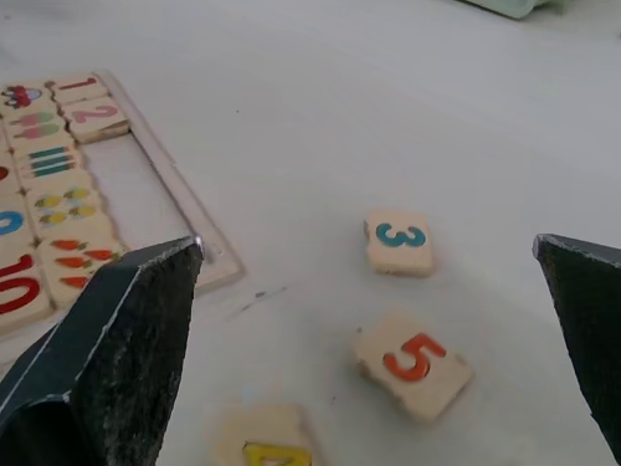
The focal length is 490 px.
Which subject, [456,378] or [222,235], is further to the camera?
[222,235]

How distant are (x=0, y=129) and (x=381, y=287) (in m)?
0.21

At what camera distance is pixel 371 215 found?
0.703 feet

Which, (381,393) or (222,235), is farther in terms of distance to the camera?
(222,235)

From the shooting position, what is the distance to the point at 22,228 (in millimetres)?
195

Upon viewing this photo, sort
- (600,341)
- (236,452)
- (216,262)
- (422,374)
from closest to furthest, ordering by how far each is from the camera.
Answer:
(600,341) < (236,452) < (422,374) < (216,262)

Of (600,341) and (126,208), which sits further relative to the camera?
(126,208)

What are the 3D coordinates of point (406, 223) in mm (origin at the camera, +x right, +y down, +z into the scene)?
(42, -4, 213)

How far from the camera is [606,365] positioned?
0.253 feet

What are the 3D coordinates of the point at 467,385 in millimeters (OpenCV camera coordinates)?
(52, 50, 159)

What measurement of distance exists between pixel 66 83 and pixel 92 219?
0.13 metres

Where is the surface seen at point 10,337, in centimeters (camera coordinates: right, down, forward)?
(-9.8, 3.4, 16.1)

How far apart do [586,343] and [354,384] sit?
8.7 centimetres

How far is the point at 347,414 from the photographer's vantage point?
14.9 cm

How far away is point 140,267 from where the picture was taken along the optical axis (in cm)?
7.7

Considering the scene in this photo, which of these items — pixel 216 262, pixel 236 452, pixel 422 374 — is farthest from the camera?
pixel 216 262

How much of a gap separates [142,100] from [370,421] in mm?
224

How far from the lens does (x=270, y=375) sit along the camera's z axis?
0.518 feet

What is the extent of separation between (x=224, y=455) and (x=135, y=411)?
74 mm

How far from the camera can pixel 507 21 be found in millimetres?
424

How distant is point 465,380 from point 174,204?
13.9 centimetres

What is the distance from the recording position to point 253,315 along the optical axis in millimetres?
176

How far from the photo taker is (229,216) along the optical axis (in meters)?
0.21
